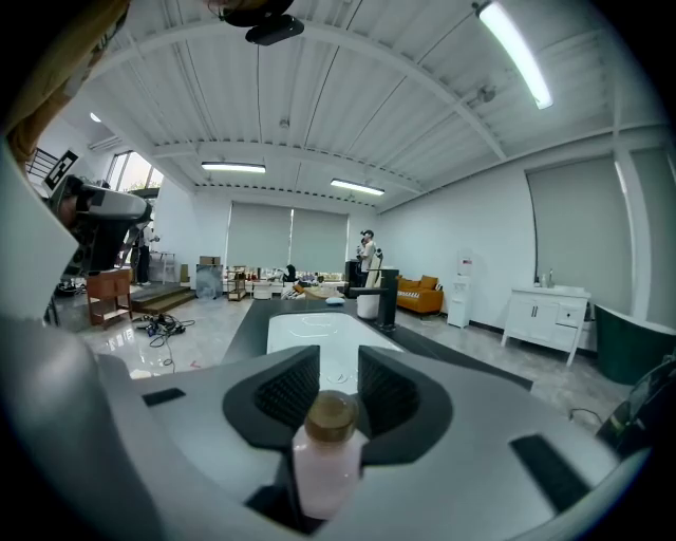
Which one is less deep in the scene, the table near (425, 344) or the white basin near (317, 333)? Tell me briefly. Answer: The table is nearer.
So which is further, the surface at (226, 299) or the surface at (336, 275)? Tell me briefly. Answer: The surface at (336, 275) is further.
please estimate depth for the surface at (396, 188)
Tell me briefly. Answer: 3.5 m, roughly.
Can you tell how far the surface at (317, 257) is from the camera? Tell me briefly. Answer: The depth is 4.5 m.
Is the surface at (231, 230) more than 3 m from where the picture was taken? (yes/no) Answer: yes
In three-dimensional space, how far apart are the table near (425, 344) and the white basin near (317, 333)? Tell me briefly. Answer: Roughly 0.3 m in a straight line.
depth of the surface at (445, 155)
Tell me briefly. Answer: Close to 2.0 m.
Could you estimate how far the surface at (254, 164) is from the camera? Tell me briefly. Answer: That's 2.2 m.
